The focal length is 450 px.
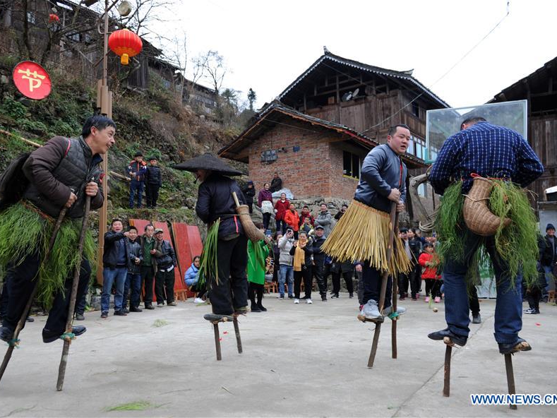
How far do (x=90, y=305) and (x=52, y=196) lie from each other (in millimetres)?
6954

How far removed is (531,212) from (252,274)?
674 centimetres

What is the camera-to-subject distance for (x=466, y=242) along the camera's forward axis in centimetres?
324

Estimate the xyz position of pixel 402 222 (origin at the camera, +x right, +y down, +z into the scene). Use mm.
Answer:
(6425, 712, 23620)

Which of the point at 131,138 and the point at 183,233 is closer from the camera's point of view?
the point at 183,233

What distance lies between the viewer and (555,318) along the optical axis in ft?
26.0

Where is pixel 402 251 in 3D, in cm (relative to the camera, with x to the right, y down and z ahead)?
(120, 40, 440)

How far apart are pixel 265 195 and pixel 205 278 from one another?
517 inches

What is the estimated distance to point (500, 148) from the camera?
3240mm

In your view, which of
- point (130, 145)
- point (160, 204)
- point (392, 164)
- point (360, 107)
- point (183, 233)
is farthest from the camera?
point (360, 107)

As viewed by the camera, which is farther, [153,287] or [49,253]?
[153,287]

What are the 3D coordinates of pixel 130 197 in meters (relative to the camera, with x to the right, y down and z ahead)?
(-4.75, -0.37, 14.35)

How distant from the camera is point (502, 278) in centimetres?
312

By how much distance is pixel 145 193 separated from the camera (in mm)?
16231

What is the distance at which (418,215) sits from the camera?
2638cm

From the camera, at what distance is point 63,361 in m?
3.12

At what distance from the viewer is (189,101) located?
36789mm

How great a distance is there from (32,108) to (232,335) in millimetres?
15719

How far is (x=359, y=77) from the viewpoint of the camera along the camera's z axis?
85.0 feet

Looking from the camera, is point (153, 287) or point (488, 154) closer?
point (488, 154)

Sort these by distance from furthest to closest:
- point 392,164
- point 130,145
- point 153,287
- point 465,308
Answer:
point 130,145 → point 153,287 → point 392,164 → point 465,308

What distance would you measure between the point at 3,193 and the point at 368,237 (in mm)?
2988

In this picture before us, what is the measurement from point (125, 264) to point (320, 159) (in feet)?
45.4
